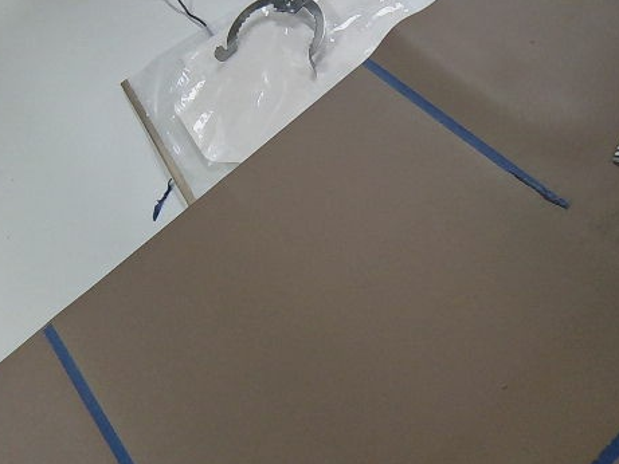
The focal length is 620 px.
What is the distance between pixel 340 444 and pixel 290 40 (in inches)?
20.93

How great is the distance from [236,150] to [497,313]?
391 millimetres

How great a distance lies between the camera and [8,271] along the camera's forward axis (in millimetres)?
770

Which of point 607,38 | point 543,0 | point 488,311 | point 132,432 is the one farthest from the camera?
point 543,0

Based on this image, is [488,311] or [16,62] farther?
[16,62]

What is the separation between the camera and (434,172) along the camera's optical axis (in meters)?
0.560

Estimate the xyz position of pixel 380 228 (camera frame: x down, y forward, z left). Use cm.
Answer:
(-0.3, 55.0, -6.3)

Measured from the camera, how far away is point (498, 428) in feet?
1.490

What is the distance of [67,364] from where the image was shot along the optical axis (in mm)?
574

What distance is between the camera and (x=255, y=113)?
0.775 m

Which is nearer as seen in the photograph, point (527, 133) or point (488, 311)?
point (488, 311)

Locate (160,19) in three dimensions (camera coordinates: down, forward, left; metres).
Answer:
(-0.306, 0.904, 0.214)

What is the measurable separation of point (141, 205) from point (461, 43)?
0.415 m

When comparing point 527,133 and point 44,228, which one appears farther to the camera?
point 44,228

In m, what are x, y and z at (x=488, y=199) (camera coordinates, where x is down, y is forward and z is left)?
(-0.029, 0.534, -0.155)

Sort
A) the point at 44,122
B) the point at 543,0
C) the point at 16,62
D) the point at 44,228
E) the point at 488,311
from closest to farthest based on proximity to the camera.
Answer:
the point at 488,311
the point at 543,0
the point at 44,228
the point at 44,122
the point at 16,62

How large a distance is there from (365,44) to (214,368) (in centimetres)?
45.7

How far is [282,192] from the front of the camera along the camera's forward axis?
594 millimetres

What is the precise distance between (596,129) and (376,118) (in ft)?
0.659

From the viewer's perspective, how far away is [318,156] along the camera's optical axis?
601mm

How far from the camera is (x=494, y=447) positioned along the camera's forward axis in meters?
0.450

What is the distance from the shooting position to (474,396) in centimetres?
46.8

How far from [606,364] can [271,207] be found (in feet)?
1.029
